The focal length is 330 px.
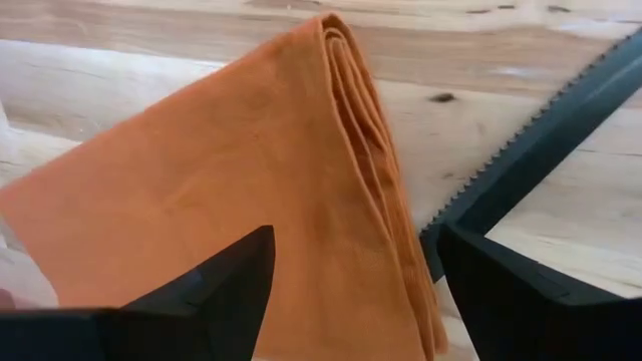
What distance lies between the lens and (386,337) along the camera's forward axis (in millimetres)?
129

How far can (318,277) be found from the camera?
13.2 centimetres

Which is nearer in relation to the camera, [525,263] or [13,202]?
[525,263]

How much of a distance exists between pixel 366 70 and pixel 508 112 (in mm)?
44

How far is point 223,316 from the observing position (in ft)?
0.210

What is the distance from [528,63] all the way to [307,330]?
5.09 inches

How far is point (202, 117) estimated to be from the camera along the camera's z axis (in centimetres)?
12.7

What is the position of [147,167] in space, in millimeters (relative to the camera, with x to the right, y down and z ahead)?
(-80, -6, 145)

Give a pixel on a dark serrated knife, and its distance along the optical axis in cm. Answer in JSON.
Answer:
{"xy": [543, 140], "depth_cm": 9.5}

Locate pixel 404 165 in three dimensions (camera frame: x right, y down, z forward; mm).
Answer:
(27, -5, 111)

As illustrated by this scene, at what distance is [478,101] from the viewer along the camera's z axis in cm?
9.7

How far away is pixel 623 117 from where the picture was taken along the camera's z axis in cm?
8.8

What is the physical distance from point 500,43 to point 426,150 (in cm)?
3.7

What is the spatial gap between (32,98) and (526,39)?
0.684ft

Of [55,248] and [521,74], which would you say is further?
[55,248]

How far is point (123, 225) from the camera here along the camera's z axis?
16.2 centimetres

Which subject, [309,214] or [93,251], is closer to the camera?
[309,214]

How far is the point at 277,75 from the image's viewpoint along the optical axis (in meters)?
0.110
